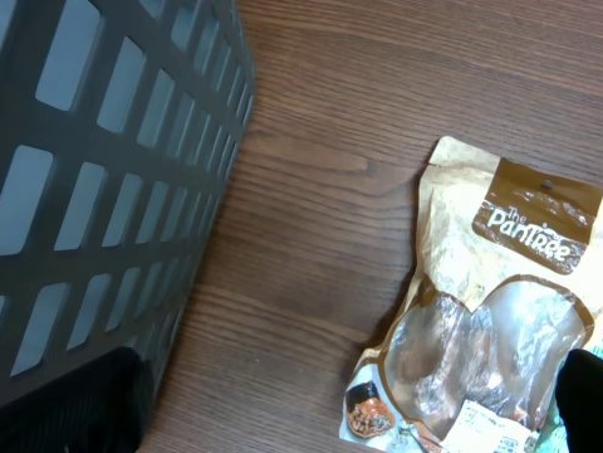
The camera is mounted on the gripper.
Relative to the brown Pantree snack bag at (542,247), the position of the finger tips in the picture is lower.
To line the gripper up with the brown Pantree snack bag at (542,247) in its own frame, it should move 130 mm to the right and 54 mm down.
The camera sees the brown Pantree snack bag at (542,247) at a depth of 261 mm.
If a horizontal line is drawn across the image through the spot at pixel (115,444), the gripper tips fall above it.
